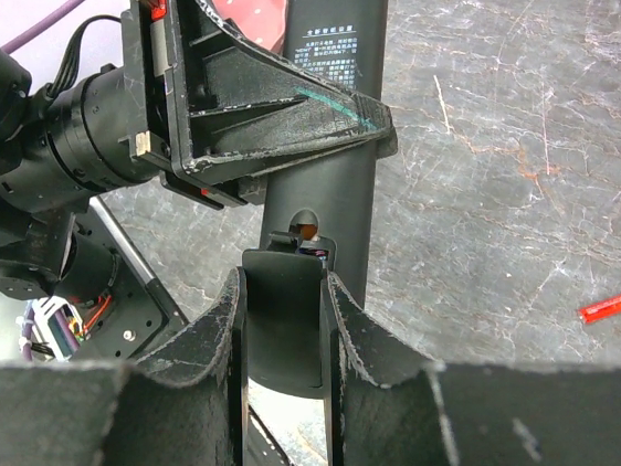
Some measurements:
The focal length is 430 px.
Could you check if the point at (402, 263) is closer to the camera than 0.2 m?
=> No
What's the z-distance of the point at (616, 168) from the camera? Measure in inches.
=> 13.4 in
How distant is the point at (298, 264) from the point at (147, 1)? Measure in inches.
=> 5.6 in
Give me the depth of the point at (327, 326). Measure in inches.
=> 4.5 in
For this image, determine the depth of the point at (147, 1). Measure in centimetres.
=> 18.9 cm
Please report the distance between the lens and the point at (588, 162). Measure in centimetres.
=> 34.9 cm
